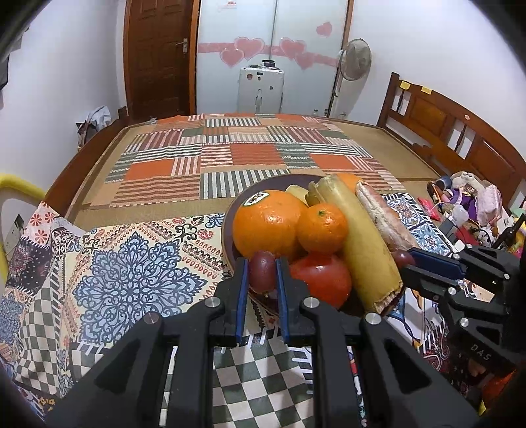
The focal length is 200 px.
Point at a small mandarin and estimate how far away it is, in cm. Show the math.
Location: (322, 227)
Opposite edges: (320, 253), (325, 202)
Span in pixels = sqrt((325 - 320)^2 + (253 - 202)^2) = 51 px
True span ≈ 3.1 cm
Depth = focal length * true span / span in pixels = 200 * 3.1 / 51 = 12.2 cm
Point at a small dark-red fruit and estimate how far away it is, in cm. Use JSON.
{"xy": [262, 272], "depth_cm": 11.2}
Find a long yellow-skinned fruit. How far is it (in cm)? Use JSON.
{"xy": [358, 244], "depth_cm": 12.6}
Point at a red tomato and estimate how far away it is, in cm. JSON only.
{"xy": [323, 278], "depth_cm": 11.7}
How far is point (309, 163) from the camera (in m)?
0.72
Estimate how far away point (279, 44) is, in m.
1.43
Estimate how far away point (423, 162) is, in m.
1.02
